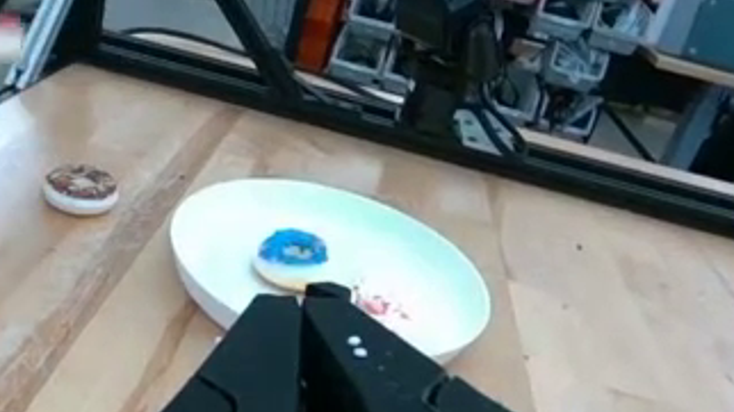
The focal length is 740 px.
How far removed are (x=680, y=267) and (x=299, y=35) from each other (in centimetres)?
206.4

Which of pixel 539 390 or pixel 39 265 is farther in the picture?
pixel 539 390

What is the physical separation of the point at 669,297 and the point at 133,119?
0.44m

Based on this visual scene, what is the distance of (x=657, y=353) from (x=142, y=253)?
32.9 cm

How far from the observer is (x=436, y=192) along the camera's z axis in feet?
2.15

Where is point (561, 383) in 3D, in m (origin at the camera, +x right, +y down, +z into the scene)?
(0.105, 0.099, 0.446)

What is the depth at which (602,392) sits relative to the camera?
0.45m

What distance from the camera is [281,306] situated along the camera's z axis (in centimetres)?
9.4

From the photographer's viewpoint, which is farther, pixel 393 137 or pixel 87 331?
pixel 393 137

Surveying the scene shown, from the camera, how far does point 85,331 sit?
0.35m

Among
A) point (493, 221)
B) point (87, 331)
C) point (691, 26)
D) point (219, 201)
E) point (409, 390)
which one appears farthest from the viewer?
point (691, 26)

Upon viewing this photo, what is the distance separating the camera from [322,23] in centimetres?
251.5

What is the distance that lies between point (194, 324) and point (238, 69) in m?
0.41

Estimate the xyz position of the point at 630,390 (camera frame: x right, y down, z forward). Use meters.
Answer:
(0.146, 0.105, 0.460)

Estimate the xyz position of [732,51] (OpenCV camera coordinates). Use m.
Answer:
(0.962, -0.421, 2.196)

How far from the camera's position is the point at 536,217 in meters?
0.67

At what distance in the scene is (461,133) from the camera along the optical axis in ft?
2.45

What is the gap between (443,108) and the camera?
730mm

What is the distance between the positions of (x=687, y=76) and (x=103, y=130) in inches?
83.99

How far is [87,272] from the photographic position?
401mm

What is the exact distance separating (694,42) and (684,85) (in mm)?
226

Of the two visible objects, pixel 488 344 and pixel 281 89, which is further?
pixel 281 89

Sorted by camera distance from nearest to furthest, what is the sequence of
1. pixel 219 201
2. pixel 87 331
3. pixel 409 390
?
pixel 409 390
pixel 87 331
pixel 219 201
